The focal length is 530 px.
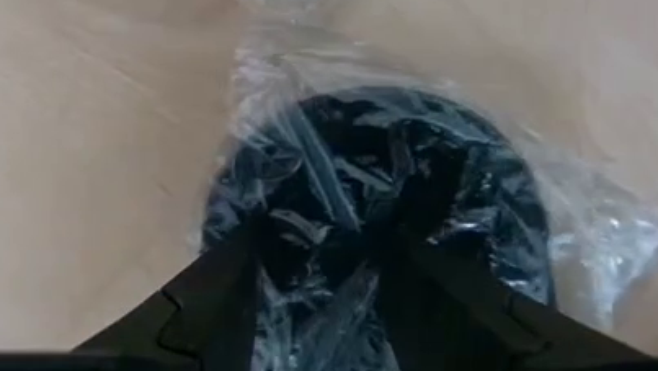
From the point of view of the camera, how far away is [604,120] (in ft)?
0.375

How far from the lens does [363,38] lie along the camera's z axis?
10.4 cm

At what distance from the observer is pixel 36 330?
0.410 feet

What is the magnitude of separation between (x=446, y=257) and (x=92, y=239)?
78mm

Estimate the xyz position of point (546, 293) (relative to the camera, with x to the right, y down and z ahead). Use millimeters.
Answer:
(44, 22, 115)

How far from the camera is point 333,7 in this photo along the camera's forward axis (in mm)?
102

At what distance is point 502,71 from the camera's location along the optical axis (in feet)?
0.359

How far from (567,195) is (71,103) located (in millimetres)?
103

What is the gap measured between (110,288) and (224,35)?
0.066 m

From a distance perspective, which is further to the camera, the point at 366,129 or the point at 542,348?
the point at 366,129

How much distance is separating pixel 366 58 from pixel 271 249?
0.138 feet

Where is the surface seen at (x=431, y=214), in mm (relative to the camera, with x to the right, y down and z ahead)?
(20, 6, 107)

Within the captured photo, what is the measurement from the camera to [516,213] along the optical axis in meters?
0.110

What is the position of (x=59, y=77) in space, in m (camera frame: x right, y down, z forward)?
(-0.056, -0.022, 0.102)

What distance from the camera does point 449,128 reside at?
10.5 cm

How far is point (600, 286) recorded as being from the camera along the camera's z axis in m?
0.119

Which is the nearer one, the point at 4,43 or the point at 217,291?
the point at 217,291

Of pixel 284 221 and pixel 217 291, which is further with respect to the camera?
pixel 284 221

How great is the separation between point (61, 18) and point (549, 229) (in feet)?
0.349

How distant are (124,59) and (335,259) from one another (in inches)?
2.29

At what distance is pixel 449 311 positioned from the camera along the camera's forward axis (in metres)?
0.075
